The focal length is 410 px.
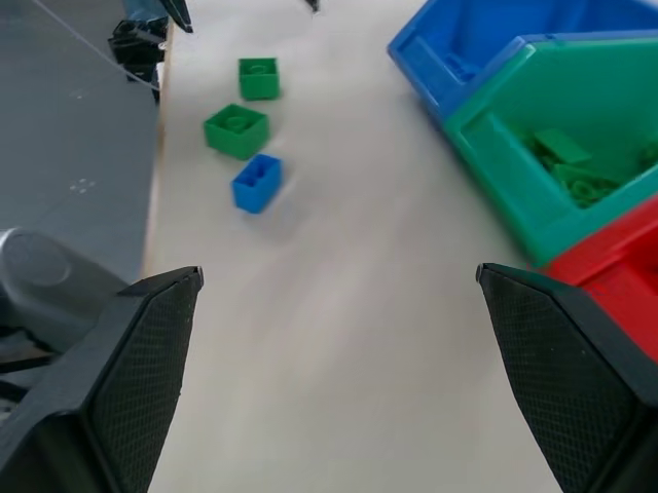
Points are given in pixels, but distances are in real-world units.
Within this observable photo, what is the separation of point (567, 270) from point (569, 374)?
0.14 metres

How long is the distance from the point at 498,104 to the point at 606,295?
0.14 m

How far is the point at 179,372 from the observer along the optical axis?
86 mm

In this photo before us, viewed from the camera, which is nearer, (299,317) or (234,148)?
(299,317)

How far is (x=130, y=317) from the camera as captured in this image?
68 mm

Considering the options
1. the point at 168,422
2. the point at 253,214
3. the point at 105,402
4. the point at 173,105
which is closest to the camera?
the point at 105,402

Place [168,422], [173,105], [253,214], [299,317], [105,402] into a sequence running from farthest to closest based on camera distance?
[173,105]
[253,214]
[299,317]
[168,422]
[105,402]

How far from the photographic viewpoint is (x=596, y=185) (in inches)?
9.63

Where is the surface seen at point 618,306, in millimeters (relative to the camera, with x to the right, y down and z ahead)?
(127, 27, 174)

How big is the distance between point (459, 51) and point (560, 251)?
9.13 inches

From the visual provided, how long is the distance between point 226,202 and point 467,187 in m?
0.16

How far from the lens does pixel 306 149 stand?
0.974 feet

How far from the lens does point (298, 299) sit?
210 mm

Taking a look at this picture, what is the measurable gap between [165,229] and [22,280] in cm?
20.4

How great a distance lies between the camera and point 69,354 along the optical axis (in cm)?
6.1

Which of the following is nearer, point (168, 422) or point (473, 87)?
point (168, 422)

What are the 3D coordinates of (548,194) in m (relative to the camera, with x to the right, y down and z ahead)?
(0.116, -0.026, 0.209)

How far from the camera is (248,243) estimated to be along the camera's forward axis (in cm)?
23.5

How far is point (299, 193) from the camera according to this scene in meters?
0.27

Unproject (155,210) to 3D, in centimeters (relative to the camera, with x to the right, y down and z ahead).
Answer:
(-10.2, -2.1, 24.8)

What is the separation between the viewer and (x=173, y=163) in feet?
0.91

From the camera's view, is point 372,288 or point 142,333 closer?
point 142,333

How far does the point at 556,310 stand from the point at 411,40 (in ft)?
1.04
